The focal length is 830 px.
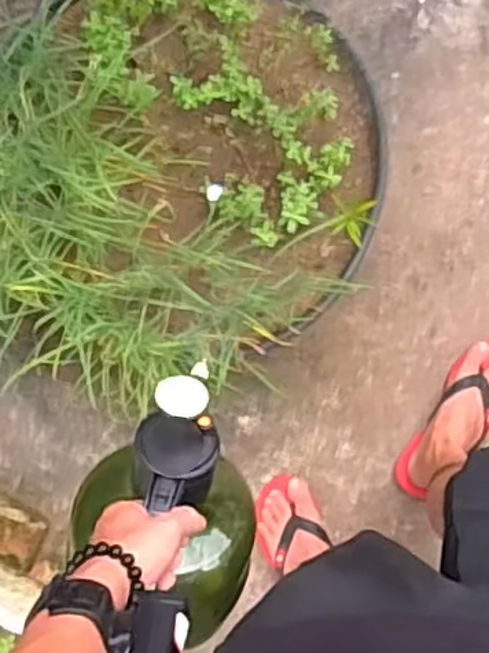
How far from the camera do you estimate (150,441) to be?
70.1cm

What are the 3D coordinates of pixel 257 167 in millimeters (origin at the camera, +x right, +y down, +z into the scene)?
(20, -233, 1219)

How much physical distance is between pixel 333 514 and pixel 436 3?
83.0 cm

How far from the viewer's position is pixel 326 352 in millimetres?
1332

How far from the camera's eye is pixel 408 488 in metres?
1.297

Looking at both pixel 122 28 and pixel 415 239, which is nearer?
pixel 122 28

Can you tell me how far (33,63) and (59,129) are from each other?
10.5 centimetres

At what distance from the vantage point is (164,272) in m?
1.133

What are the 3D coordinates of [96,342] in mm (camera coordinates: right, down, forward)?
(-190, 22, 1104)

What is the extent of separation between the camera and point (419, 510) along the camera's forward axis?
1.294m

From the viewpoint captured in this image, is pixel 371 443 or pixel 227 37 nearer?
pixel 227 37

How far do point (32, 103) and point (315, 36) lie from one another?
39.6 cm

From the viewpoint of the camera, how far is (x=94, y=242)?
1.142 metres

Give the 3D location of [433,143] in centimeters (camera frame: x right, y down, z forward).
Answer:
(30.0, -29.0, 129.8)

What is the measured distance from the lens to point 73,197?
1116 millimetres

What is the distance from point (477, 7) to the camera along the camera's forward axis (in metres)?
1.296

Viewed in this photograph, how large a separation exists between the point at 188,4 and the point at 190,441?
73.6 centimetres

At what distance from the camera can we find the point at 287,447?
4.348ft

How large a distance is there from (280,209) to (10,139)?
0.367 metres

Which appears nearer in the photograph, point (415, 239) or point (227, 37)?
point (227, 37)

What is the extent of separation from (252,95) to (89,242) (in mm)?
304
